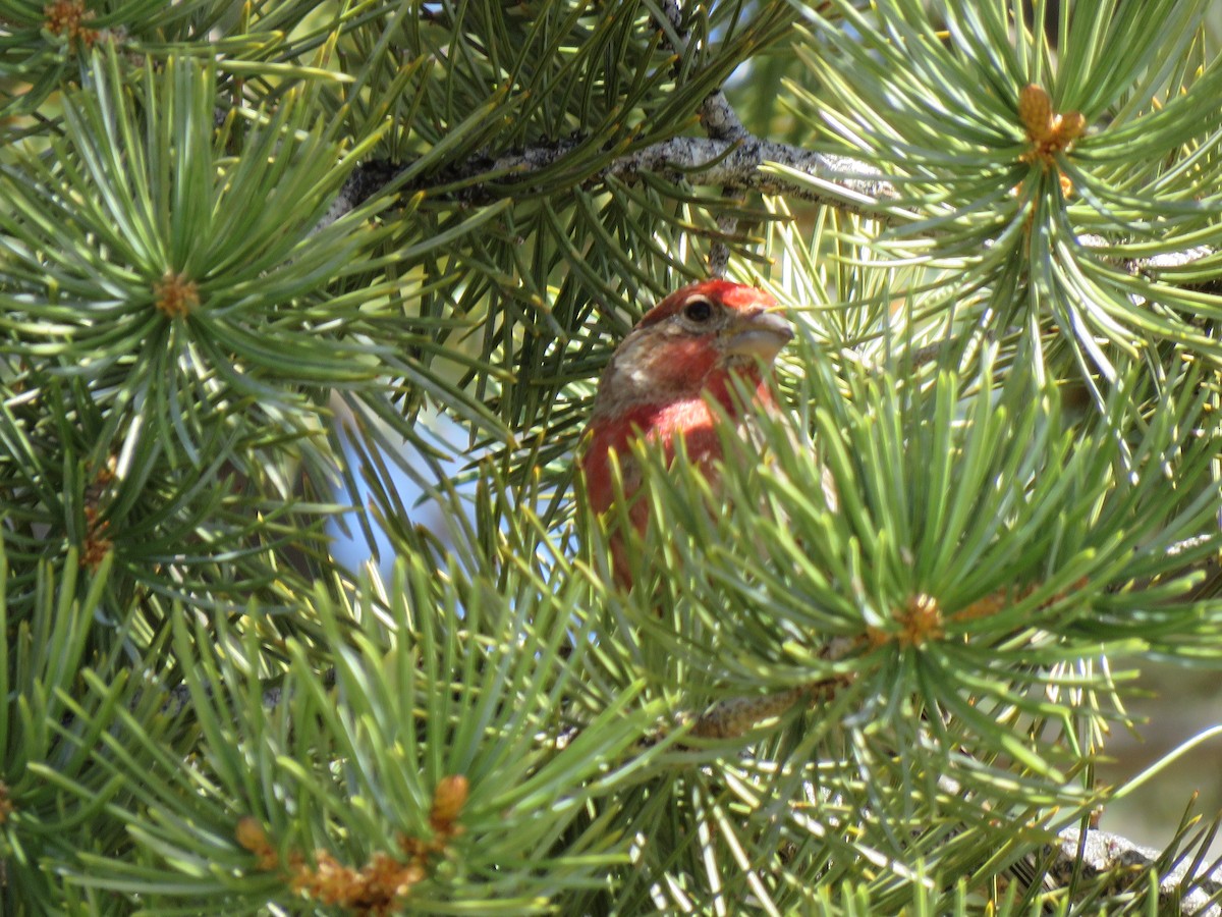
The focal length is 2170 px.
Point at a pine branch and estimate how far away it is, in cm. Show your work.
Location: (649, 159)
Endpoints: (346, 183), (874, 169)
Apparent span = sqrt((874 - 346)**2 + (183 - 169)**2) = 528 px
Actual span ~ 10.5 cm
Distance from the camera = focal length * actual span / apparent span = 2170 * 10.5 / 528 = 43.2 cm
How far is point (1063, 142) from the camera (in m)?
0.350
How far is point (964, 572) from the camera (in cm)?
31.1
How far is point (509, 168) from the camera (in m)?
0.421
